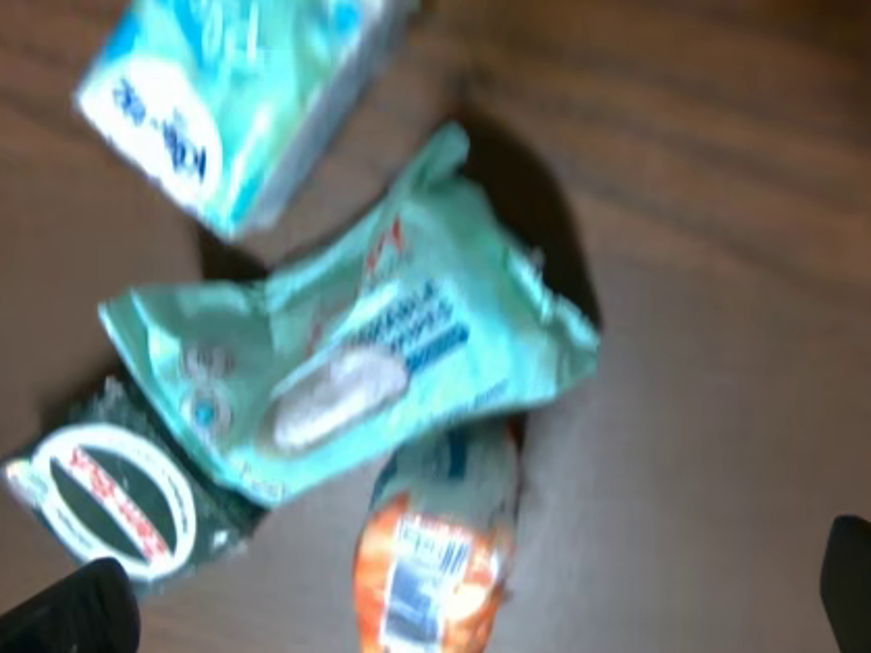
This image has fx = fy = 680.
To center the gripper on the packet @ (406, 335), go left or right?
Left.
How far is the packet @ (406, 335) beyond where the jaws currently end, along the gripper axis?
Approx. 7.2 cm.
